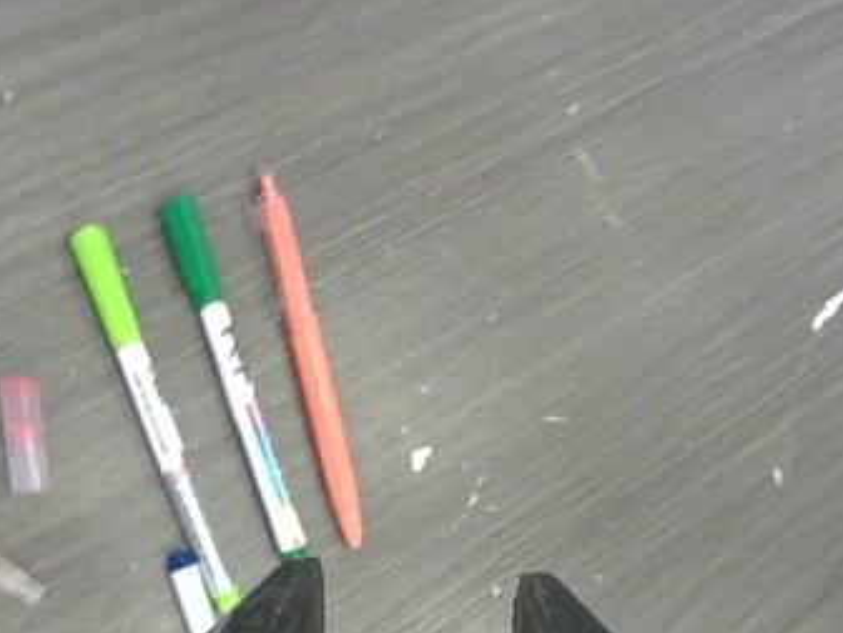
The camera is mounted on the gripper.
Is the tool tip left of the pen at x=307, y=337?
nope
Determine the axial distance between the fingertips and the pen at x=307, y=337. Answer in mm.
186 mm
